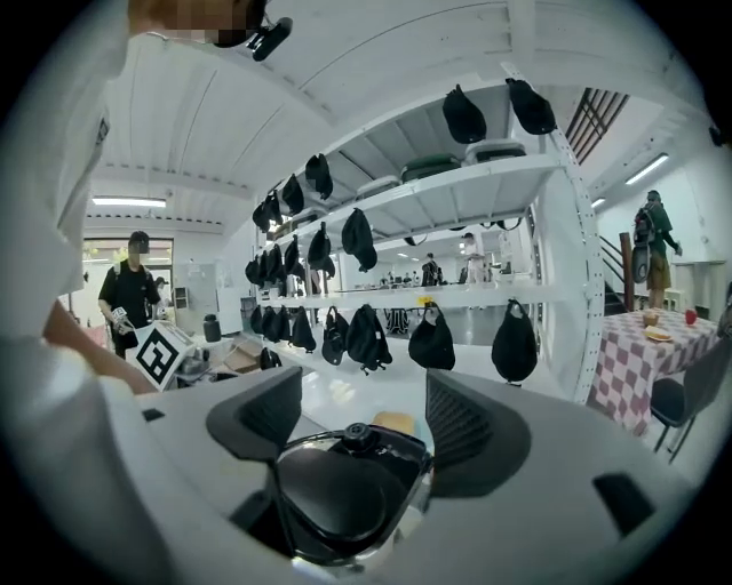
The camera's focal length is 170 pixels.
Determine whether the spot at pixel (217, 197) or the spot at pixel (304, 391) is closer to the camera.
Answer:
The spot at pixel (304, 391).
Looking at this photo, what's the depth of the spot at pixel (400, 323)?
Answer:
2.76 m.
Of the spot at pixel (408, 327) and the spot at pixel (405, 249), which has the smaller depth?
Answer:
The spot at pixel (408, 327).
